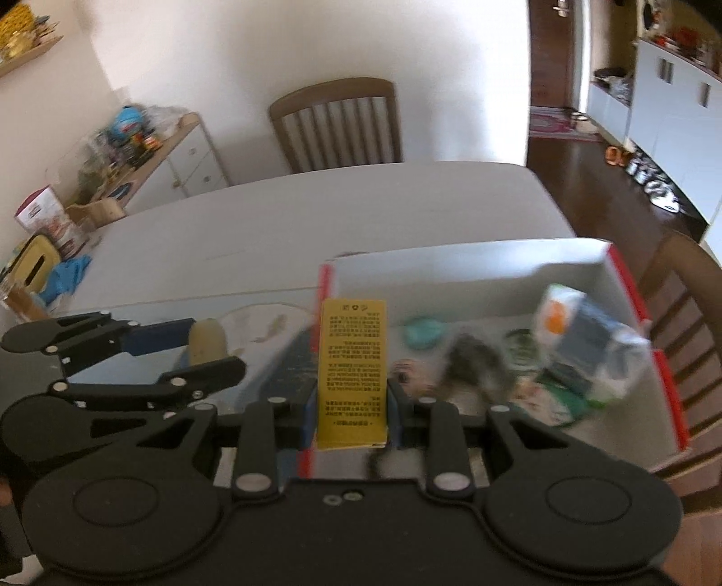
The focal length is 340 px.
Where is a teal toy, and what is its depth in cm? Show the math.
Pixel: (422, 332)
Endpoints: (403, 333), (444, 333)
Apparent size = 444 − 403 = 41 px
Real size ≈ 4.5 cm
Distance = focal length × real size / apparent size = 340 × 4.5 / 41 = 37.3 cm
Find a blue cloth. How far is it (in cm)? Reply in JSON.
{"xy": [66, 275], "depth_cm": 59.6}
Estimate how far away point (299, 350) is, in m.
0.381
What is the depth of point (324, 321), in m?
0.150
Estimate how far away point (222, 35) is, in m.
0.826
